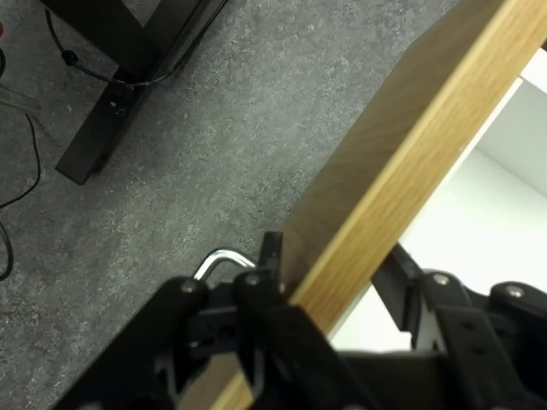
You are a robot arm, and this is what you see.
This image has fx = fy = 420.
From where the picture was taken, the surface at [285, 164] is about 39.5 in away.
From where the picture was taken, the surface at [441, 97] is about 4.8 in away.
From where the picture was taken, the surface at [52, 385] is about 38.8 in away.
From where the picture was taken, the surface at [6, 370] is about 38.6 in away.
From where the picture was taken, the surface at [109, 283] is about 38.8 in away.
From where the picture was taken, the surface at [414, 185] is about 5.0 in away.
